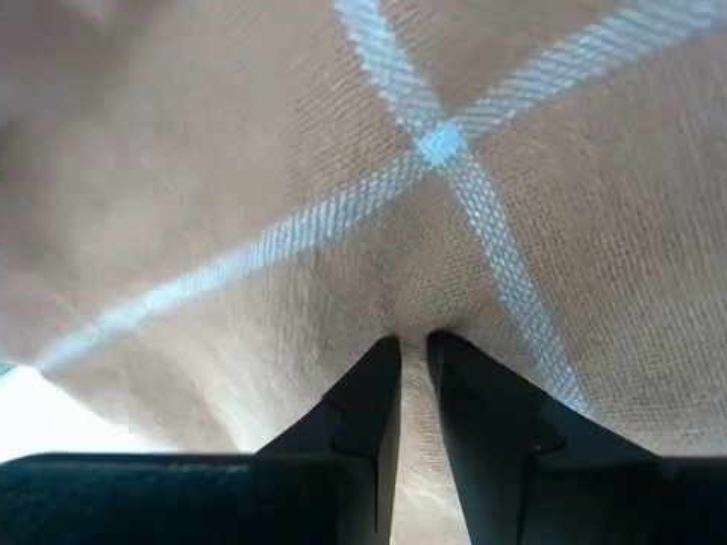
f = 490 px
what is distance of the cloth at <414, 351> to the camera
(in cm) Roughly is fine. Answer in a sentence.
The image puts the cloth at <414, 351> at a depth of 11 cm.
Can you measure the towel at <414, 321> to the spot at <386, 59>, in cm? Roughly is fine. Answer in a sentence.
The towel at <414, 321> and the spot at <386, 59> sit about 5 cm from each other.
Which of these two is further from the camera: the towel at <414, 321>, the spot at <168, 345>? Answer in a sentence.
Measured from the camera, the farther of the towel at <414, 321> and the spot at <168, 345> is the spot at <168, 345>.
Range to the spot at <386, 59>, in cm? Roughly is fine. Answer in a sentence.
From the lens, the spot at <386, 59> is about 8 cm away.
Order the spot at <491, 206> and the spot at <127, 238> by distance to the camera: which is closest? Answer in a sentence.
Out of the spot at <491, 206> and the spot at <127, 238>, closest to the camera is the spot at <491, 206>.
